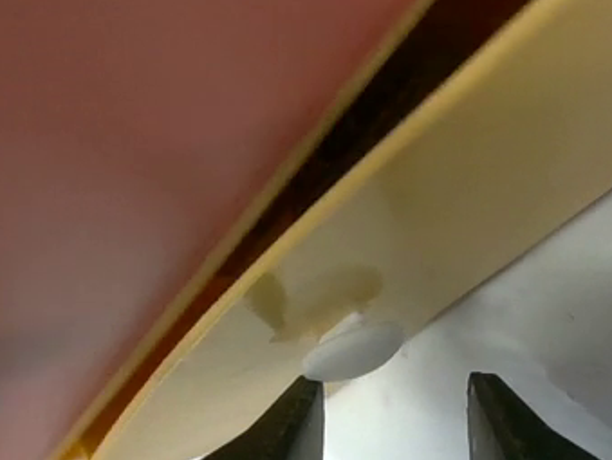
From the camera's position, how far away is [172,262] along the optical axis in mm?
107

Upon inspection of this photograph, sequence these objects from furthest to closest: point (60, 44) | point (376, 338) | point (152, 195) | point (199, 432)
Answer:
point (199, 432) > point (376, 338) > point (152, 195) > point (60, 44)

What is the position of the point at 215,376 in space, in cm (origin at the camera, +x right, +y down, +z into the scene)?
(-1.6, 2.7, 13.3)

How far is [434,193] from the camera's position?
97 mm

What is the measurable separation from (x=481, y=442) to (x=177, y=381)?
0.054 meters

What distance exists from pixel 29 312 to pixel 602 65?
0.269 feet

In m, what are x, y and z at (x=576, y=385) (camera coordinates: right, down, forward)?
(0.057, 0.033, 0.142)

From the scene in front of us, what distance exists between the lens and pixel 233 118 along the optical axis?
0.272ft

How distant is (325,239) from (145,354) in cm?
5.5

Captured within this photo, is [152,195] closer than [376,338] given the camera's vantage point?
Yes

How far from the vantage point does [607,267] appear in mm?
134

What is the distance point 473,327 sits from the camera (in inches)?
6.41

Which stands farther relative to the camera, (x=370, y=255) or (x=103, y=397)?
(x=103, y=397)

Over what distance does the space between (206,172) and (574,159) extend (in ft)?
0.180

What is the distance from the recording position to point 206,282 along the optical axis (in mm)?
117

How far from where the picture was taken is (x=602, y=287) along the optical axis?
0.135 m

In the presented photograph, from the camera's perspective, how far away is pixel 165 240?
0.101m

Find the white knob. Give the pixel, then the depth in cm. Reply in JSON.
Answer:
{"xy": [352, 347], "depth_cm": 13.9}
